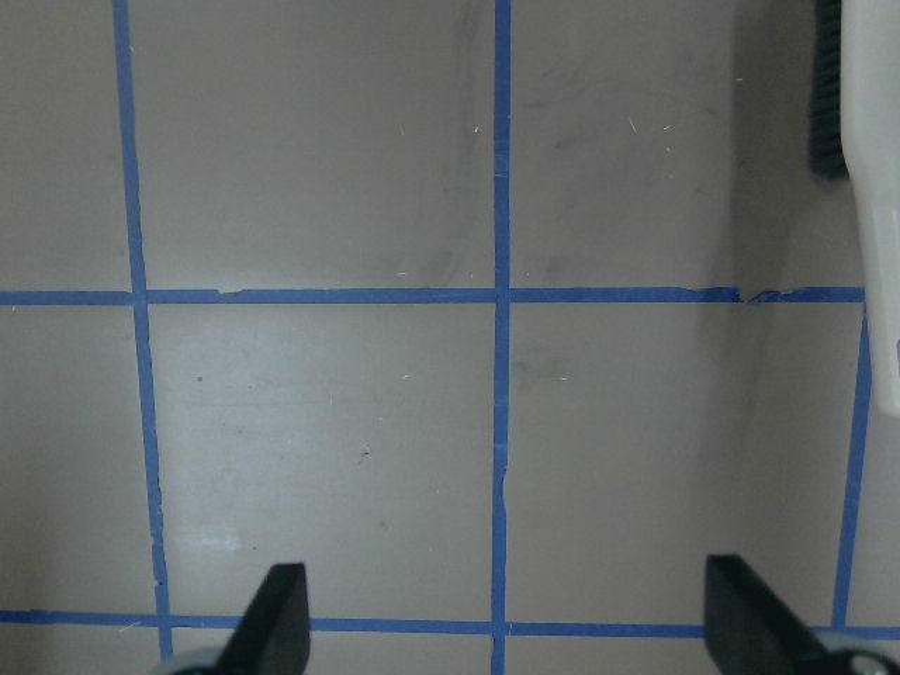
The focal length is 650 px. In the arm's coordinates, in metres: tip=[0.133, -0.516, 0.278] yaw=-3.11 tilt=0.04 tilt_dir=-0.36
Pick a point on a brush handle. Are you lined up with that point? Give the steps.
Brush handle: at (869, 21)
Going straight down, the gripper lands at: (490, 388)
Gap right in the picture ≈ 0.205 m
Gap up in the picture ≈ 0.205 m
Picture right, in the arm's axes = (cos(yaw), sin(yaw)) = (cos(-3.11), sin(-3.11)) = (-1.000, -0.032)
Picture up, in the arm's axes = (-sin(yaw), cos(yaw)) = (0.032, -1.000)
Move = gap right * picture right + gap up * picture up = 0.205 * (-1.000, -0.032) + 0.205 * (0.032, -1.000) = (-0.198, -0.212) m
Goal = tip + move = (0.133, -0.516) + (-0.198, -0.212) = (-0.065, -0.728) m
Length of the move = sqrt((-0.198)^2 + (-0.212)^2) = 0.290 m
Lined up (within 0.02 m)? 0.290 >= 0.02, so no
